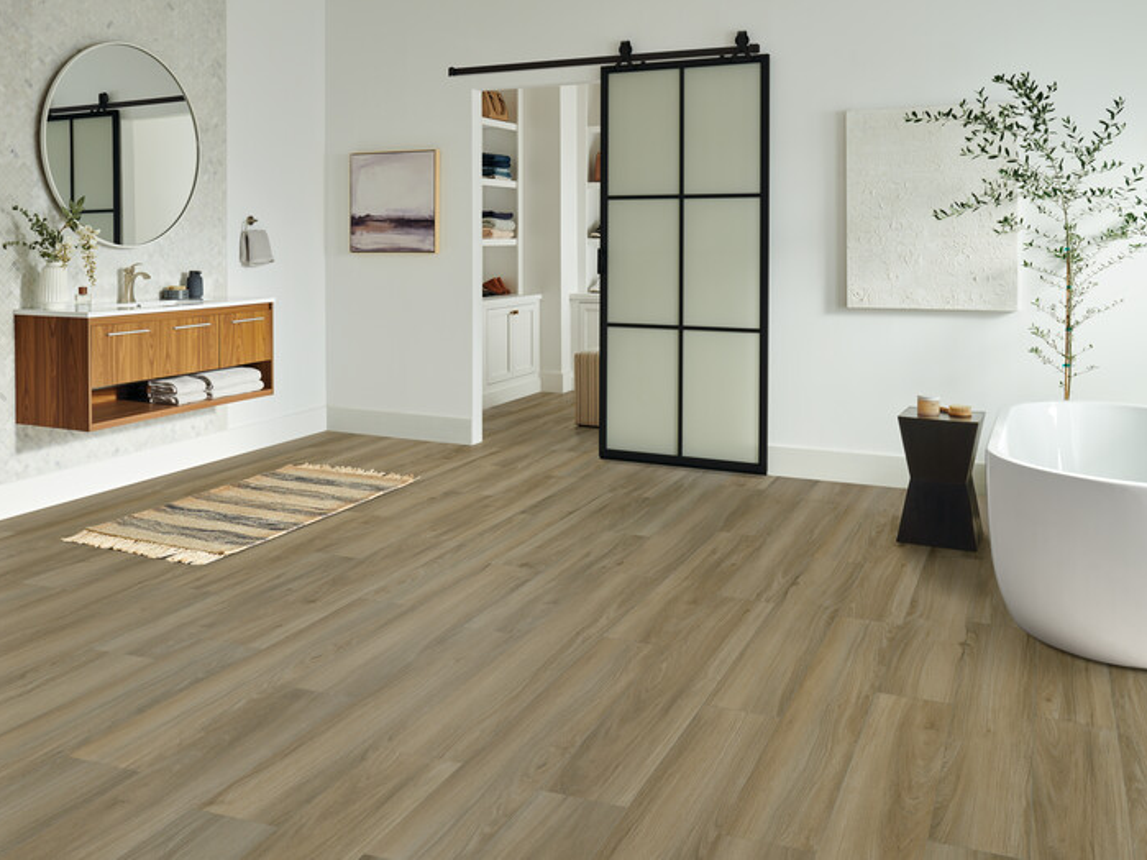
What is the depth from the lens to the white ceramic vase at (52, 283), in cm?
489.8
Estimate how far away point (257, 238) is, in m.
6.180
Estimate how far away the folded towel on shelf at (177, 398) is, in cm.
522.3
